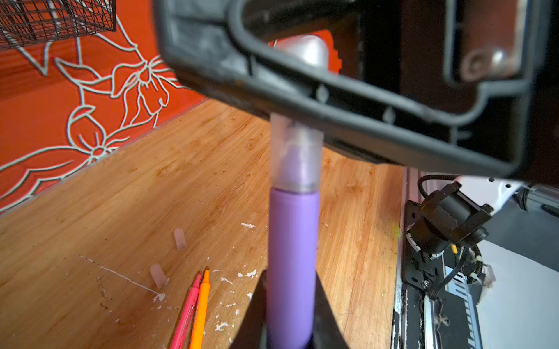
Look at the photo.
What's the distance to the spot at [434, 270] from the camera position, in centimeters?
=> Approximately 36.6 centimeters.
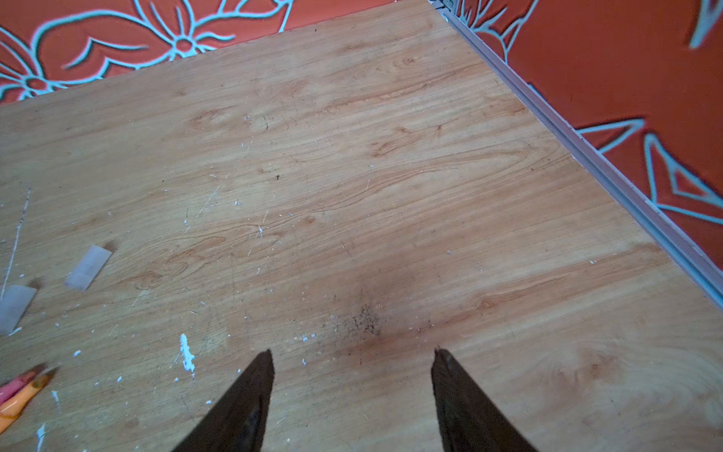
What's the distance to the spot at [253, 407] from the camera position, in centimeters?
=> Approximately 7.6 centimeters.
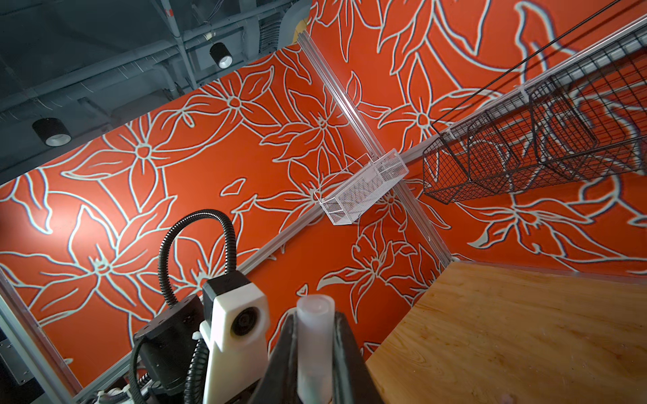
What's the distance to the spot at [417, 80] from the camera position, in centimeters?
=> Approximately 58.2 centimeters.
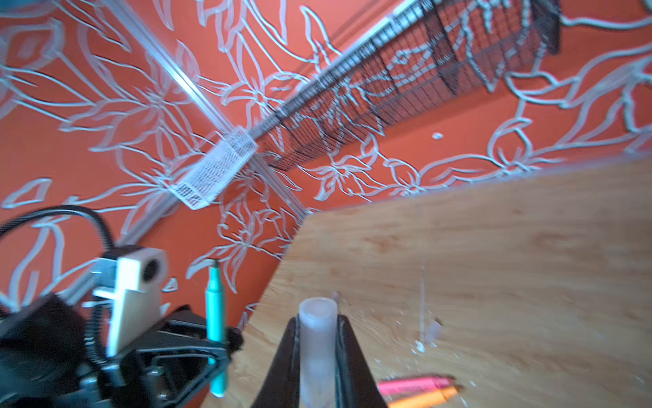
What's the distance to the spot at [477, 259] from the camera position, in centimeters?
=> Approximately 43.4 centimeters.
